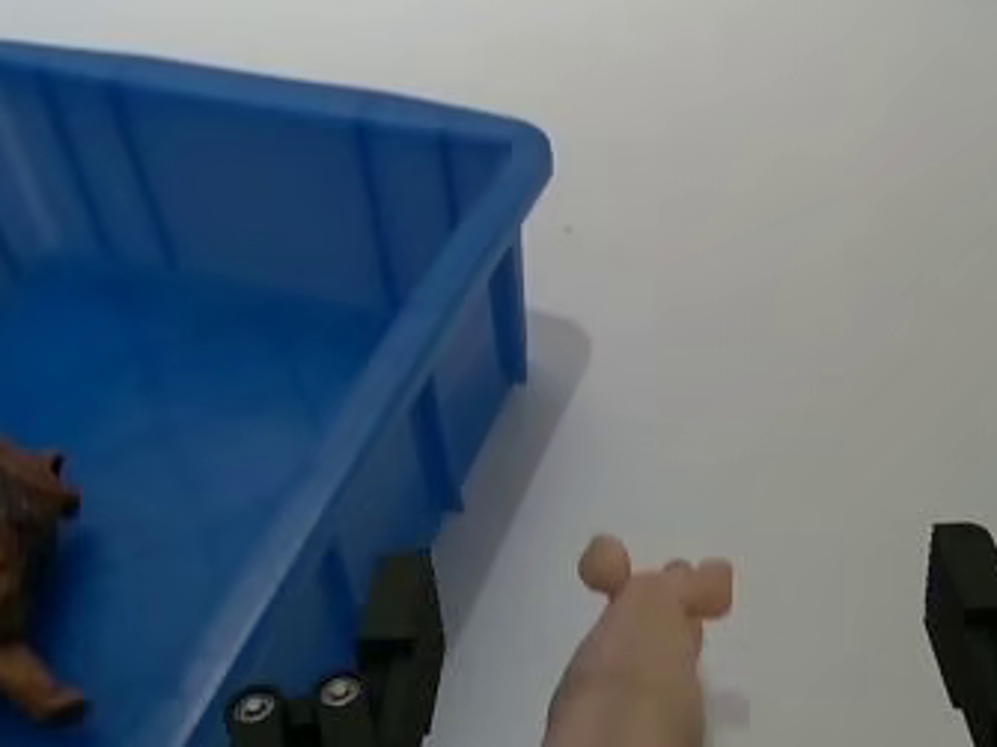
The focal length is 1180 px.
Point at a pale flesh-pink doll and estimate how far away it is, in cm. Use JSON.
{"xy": [635, 703], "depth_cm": 20.5}
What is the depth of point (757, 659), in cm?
26.4
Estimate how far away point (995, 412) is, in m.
0.32
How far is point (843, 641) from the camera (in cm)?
26.8
